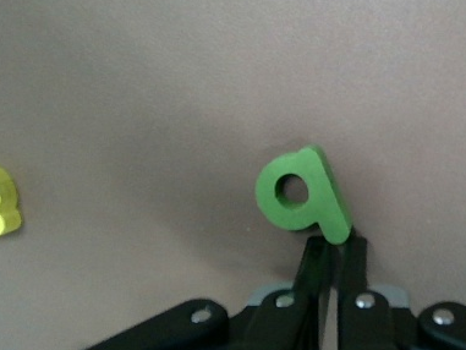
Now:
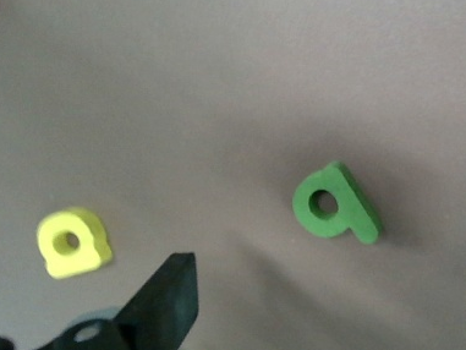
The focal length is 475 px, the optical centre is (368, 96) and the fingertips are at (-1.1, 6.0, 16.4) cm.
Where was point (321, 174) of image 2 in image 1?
[295, 156]
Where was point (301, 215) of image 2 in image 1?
[263, 201]
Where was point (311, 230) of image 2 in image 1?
[272, 220]
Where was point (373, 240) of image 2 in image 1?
[342, 240]
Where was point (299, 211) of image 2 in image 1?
[261, 195]
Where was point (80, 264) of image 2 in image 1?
out of view
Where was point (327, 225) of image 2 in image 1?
[292, 216]
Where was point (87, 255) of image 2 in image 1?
out of view
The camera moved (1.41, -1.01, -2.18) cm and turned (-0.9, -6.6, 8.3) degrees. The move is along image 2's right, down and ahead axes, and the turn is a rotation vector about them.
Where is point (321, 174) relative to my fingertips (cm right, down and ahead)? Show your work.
Match in image 1: (295, 156)
Lens distortion: small
With the camera's turn undone = (295, 156) rotated by (0.9, 6.6, -8.3) degrees = (359, 154)
Shift in x = 359 − 321 = 38 px
Pixels from centre = 359 − 368 = -9 px
Depth = (focal length × move right − pixels from centre × move ahead) / shift = (475 × 1.41 − (-9) × (-2.18)) / 38 = (669.75 − 19.62) / 38 = 650.13 / 38 = 17.1 cm
Right of the camera = (x − centre x) × depth / focal length = (321 − 368) × 17.1 / 475 = -1.7 cm
Down from the camera = (y − centre y) × depth / focal length = (174 − 96) × 17.1 / 475 = 2.8 cm
From the fingertips = (right, down, depth) − fingertips = (-1.7, 2.8, 17.1) − (-1.1, 6.0, 16.4) = (-0.6, -3.2, 0.7) cm
Would the fingertips close on that exact spot? no
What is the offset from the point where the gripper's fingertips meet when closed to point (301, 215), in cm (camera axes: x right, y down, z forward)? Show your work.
Match in image 1: (263, 201)
Lens distortion: small
With the camera's turn undone = (263, 201) rotated by (0.9, 6.6, -8.3) degrees = (335, 201)
Shift in x = 335 − 301 = 34 px
Pixels from centre = 335 − 368 = -33 px
Depth = (focal length × move right − pixels from centre × move ahead) / shift = (475 × 1.41 − (-33) × (-2.18)) / 34 = (669.75 − 71.94) / 34 = 597.81 / 34 = 17.6 cm
Right of the camera = (x − centre x) × depth / focal length = (301 − 368) × 17.6 / 475 = -2.5 cm
Down from the camera = (y − centre y) × depth / focal length = (215 − 96) × 17.6 / 475 = 4.4 cm
From the fingertips = (right, down, depth) − fingertips = (-2.5, 4.4, 17.6) − (-1.1, 6.0, 16.4) = (-1.4, -1.6, 1.2) cm
Would the fingertips close on that exact spot? maybe
